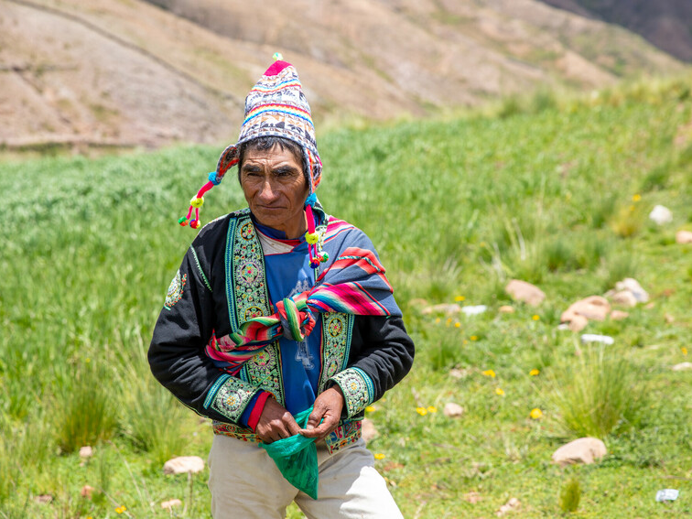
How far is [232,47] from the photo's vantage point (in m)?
65.5

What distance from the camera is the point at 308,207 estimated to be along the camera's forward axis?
209cm

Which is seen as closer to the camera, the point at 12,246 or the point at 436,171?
the point at 12,246

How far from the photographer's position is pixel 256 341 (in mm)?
2003

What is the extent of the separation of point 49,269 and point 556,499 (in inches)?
176

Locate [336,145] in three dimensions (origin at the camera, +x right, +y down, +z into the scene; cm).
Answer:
(-18, -210, 1293)

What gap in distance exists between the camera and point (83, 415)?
12.3 ft

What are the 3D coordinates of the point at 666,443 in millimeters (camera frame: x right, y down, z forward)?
(1595, 915, 3480)

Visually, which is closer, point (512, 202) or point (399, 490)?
point (399, 490)

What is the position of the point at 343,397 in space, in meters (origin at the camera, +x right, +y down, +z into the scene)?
(-0.01, 0.39, 1.98)

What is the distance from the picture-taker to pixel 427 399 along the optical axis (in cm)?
421

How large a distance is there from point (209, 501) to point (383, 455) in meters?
0.96

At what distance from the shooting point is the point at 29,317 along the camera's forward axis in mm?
4922

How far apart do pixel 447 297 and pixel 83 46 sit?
4434 centimetres

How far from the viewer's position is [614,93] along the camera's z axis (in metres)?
12.4

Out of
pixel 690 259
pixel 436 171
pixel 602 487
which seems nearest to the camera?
pixel 602 487

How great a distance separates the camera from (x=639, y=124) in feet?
33.4

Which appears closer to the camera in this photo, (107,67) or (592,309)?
(592,309)

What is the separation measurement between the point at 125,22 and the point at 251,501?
56377mm

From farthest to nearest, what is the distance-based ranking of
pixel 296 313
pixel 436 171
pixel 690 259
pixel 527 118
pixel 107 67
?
pixel 107 67
pixel 527 118
pixel 436 171
pixel 690 259
pixel 296 313

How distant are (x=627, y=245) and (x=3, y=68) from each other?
132ft

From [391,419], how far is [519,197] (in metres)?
4.63

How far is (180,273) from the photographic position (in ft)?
6.72
